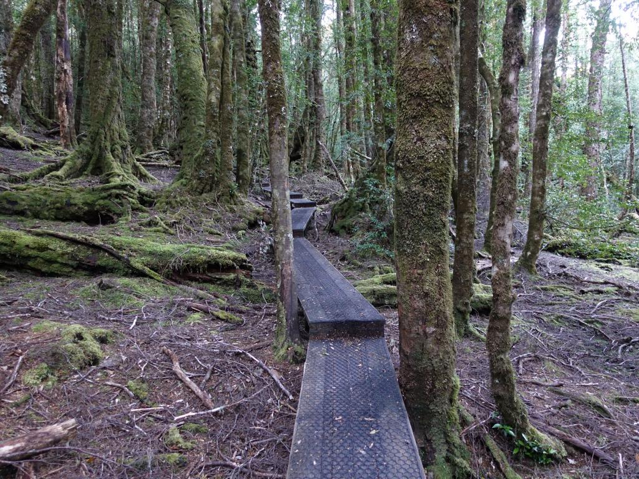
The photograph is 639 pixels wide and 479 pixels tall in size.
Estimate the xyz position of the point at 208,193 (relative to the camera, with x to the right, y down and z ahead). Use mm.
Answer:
(-2825, -1170, 9500)

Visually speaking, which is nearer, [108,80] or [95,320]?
[95,320]

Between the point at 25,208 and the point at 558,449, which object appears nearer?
the point at 558,449

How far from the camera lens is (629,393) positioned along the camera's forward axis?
3986 mm

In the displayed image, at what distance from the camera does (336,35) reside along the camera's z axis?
13.4m

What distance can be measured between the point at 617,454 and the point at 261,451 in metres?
2.83

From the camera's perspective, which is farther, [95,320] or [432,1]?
[95,320]

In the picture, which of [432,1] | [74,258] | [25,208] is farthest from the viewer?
[25,208]

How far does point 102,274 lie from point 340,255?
495 cm

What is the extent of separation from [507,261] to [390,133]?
749 centimetres

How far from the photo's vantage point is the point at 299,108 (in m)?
20.8

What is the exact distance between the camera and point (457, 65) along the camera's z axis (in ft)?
19.7

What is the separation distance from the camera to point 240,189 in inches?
429

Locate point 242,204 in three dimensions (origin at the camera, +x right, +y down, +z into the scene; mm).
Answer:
(-2090, -939, 10102)

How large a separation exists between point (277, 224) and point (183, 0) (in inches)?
403

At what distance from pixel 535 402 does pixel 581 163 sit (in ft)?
18.2

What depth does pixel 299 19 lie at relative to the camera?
15.3 metres

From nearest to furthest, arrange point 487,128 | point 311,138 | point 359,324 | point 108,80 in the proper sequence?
1. point 359,324
2. point 108,80
3. point 487,128
4. point 311,138

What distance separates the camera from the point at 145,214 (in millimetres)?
8062

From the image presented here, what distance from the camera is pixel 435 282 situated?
2.71m

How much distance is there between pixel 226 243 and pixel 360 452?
6101 millimetres

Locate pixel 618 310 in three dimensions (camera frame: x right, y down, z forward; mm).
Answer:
(4951, 1182, 6164)

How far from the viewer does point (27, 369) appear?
3.05m
